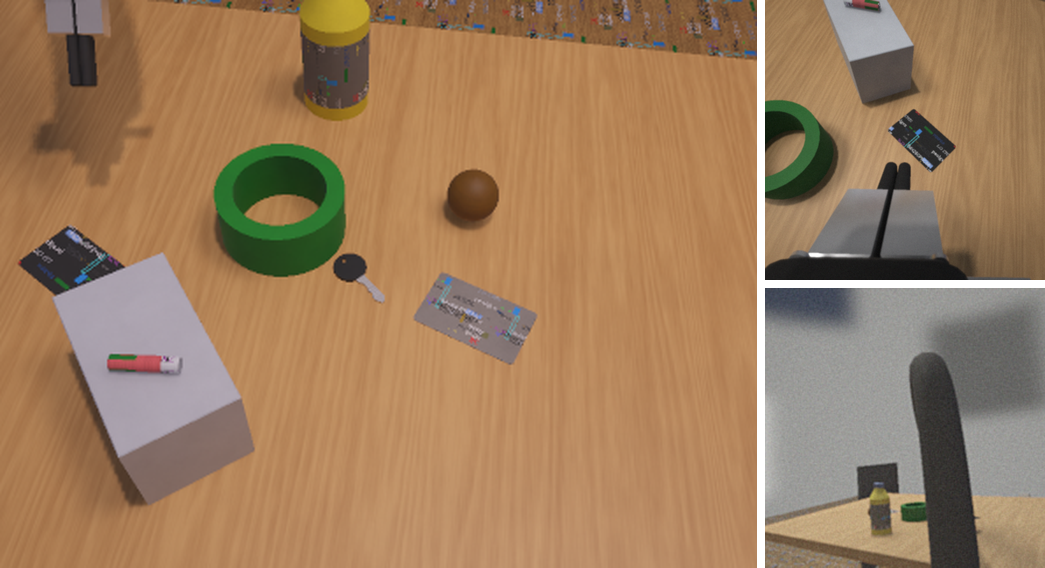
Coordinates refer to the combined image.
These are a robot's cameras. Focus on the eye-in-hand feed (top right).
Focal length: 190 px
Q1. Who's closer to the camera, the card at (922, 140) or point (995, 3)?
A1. the card at (922, 140)

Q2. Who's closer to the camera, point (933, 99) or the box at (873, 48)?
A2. the box at (873, 48)

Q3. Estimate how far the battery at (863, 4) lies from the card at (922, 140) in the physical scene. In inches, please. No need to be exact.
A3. 7 inches

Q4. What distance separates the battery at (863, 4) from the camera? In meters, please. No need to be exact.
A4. 0.24 meters

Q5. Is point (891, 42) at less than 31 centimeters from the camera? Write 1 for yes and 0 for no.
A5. 1

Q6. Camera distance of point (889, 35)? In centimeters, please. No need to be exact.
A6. 23 centimeters

